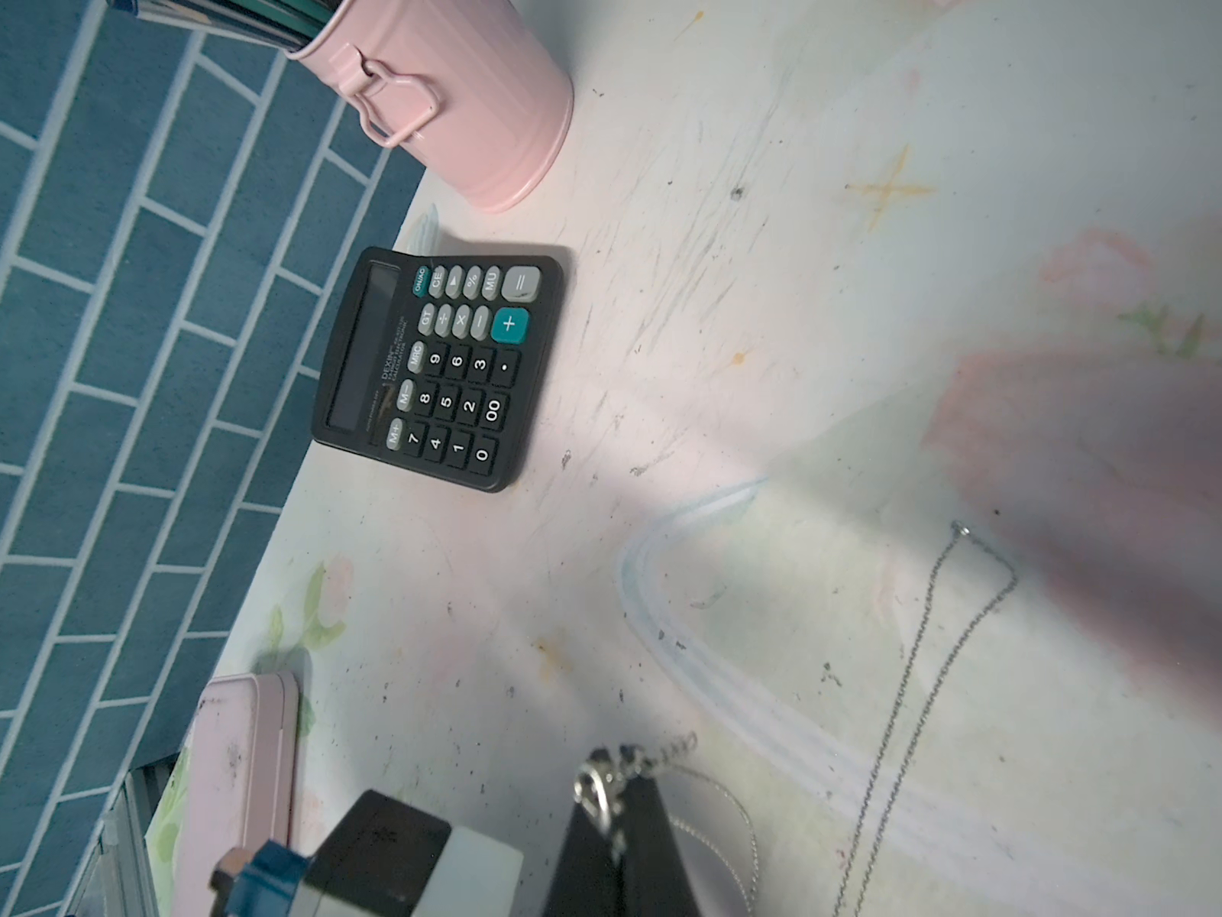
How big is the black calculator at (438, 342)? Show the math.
Physical size ≈ 11.8 cm
Edges: (407, 468), (461, 256)
Size in the image = sqrt((461 - 407)^2 + (468 - 256)^2) = 219 px
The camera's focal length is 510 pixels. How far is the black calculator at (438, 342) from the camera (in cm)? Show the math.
Depth = focal length * physical size / size in the image = 510 * 11.8 / 219 = 27.5 cm
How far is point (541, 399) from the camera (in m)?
0.268
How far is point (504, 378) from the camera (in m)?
0.263
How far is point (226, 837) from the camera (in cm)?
30.5
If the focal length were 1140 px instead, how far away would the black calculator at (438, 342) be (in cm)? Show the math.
Depth = focal length * physical size / size in the image = 1140 * 11.8 / 219 = 61.4 cm
